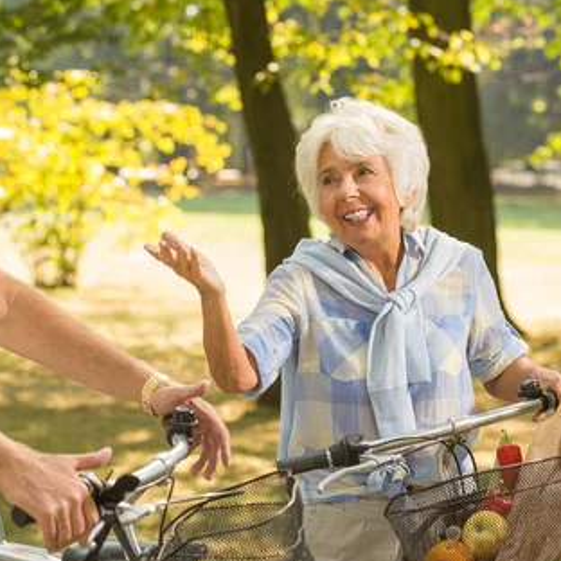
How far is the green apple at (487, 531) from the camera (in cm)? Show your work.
Edge pixels: (484, 509), (484, 559)
True size ≈ 8.7 cm
Apparent size = 559 − 509 = 50 px
Focal length ≈ 1730 px
Depth = focal length × true size / apparent size = 1730 × 8.7 / 50 = 301.0 cm
